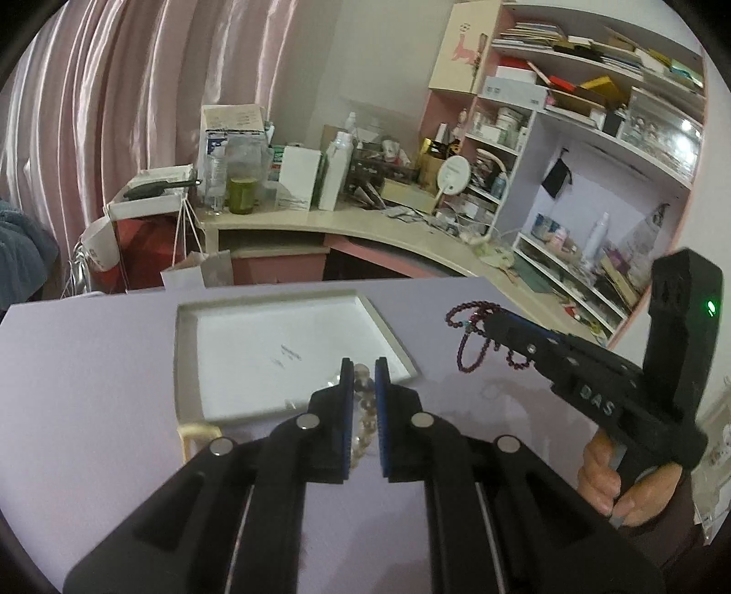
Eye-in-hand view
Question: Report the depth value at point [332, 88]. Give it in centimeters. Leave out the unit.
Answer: 87.6

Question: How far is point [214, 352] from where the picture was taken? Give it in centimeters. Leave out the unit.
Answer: 32.9

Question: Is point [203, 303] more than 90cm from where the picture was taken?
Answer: no

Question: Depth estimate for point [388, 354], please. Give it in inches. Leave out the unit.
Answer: 16.1

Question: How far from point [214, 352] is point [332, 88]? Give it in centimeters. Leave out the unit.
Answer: 105.5

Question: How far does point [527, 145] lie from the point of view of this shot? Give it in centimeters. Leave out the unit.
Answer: 74.9

